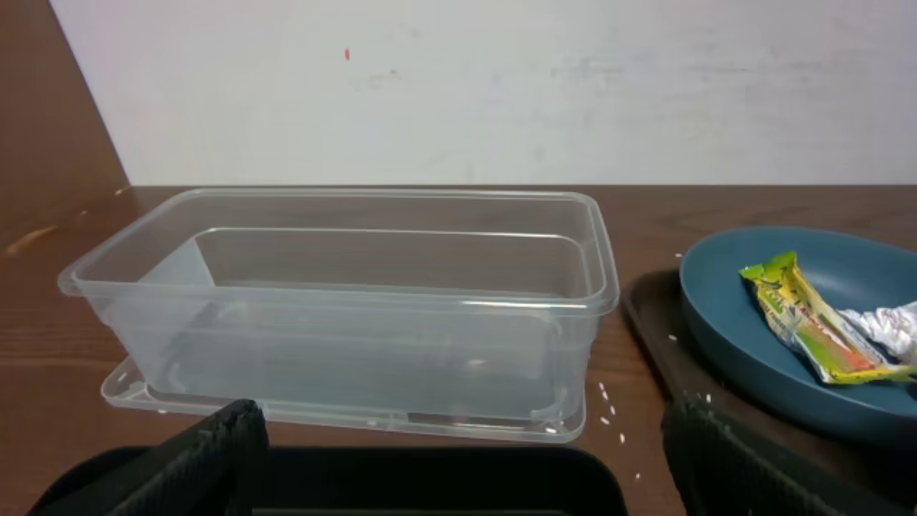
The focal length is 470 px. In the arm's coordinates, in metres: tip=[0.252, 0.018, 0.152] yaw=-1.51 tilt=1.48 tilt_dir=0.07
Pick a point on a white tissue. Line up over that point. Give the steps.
White tissue: at (886, 324)
Going straight down, the gripper lands: below the picture
Gap right in the picture ≈ 0.294 m
Gap up in the picture ≈ 0.188 m
Picture right, in the arm's axes = (cos(yaw), sin(yaw)) = (cos(-1.51), sin(-1.51)) = (0.061, -0.998)
Picture up, in the arm's axes = (-sin(yaw), cos(yaw)) = (0.998, 0.061)
Move = gap right * picture right + gap up * picture up = 0.294 * (0.061, -0.998) + 0.188 * (0.998, 0.061) = (0.206, -0.282) m
Goal = tip + move = (0.252, 0.018) + (0.206, -0.282) = (0.458, -0.264) m
Length of the move = sqrt(0.206^2 + (-0.282)^2) = 0.349 m
Lined up to begin with (within 0.02 m)? 0.349 >= 0.02, so no
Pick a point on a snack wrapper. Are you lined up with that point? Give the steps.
Snack wrapper: at (810, 327)
Going straight down, the gripper lands: below the picture
Gap right in the picture ≈ 0.241 m
Gap up in the picture ≈ 0.188 m
Picture right, in the arm's axes = (cos(yaw), sin(yaw)) = (cos(-1.51), sin(-1.51)) = (0.061, -0.998)
Picture up, in the arm's axes = (-sin(yaw), cos(yaw)) = (0.998, 0.061)
Move = gap right * picture right + gap up * picture up = 0.241 * (0.061, -0.998) + 0.188 * (0.998, 0.061) = (0.202, -0.229) m
Goal = tip + move = (0.252, 0.018) + (0.202, -0.229) = (0.454, -0.211) m
Length of the move = sqrt(0.202^2 + (-0.229)^2) = 0.305 m
Lined up (within 0.02 m)? 0.305 >= 0.02, so no
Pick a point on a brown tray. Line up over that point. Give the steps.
Brown tray: at (867, 466)
Going straight down, the gripper lands: below the picture
Gap right in the picture ≈ 0.222 m
Gap up in the picture ≈ 0.096 m
Picture right, in the arm's axes = (cos(yaw), sin(yaw)) = (cos(-1.51), sin(-1.51)) = (0.061, -0.998)
Picture up, in the arm's axes = (-sin(yaw), cos(yaw)) = (0.998, 0.061)
Move = gap right * picture right + gap up * picture up = 0.222 * (0.061, -0.998) + 0.096 * (0.998, 0.061) = (0.109, -0.216) m
Goal = tip + move = (0.252, 0.018) + (0.109, -0.216) = (0.361, -0.198) m
Length of the move = sqrt(0.109^2 + (-0.216)^2) = 0.242 m
Lined up to begin with (within 0.02 m)? 0.242 >= 0.02, so no
